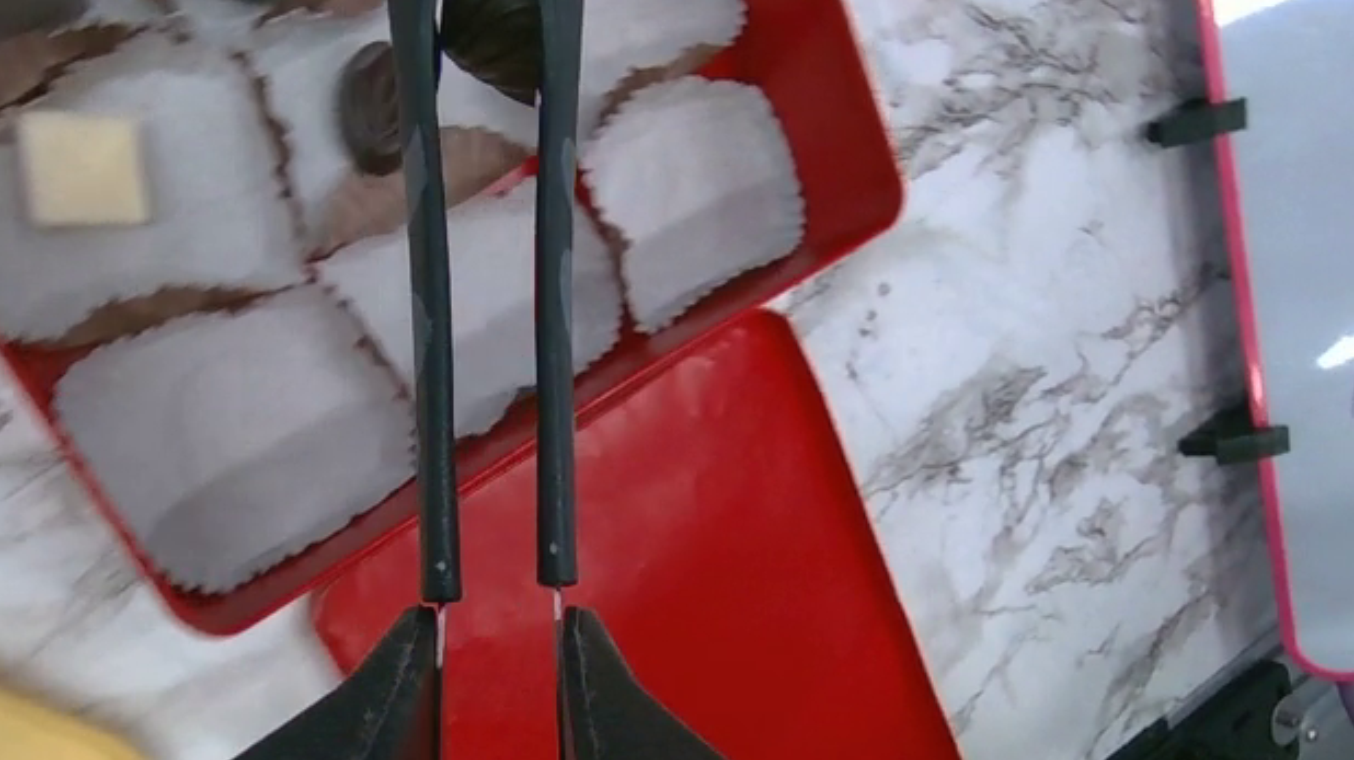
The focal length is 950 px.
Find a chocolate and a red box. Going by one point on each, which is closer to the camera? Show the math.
Chocolate: at (366, 104), depth ~ 26.7 cm
Red box: at (794, 53), depth ~ 29.9 cm
Comparison: 26.7 < 29.9
Closer to the camera: chocolate
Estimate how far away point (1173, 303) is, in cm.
45.0
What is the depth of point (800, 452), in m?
0.367
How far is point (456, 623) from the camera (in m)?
0.317
